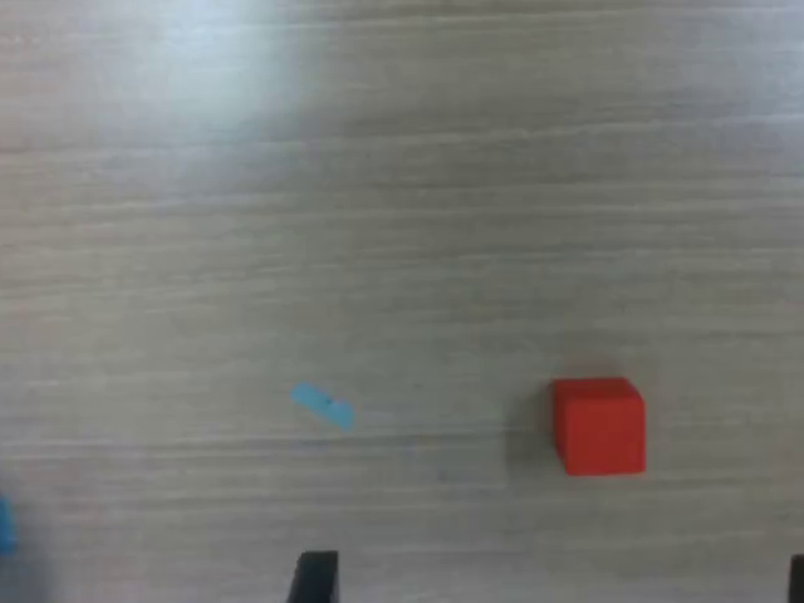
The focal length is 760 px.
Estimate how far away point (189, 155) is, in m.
0.259
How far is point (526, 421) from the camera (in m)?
0.273
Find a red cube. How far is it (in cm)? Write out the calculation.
Pixel: (598, 413)
Edges: (599, 378), (599, 474)
Apparent span = 474 - 378 = 96 px
Actual span ≈ 3.3 cm
Depth = focal length · actual span / apparent span = 760 · 3.3 / 96 = 26.1 cm
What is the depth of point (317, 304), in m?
0.267
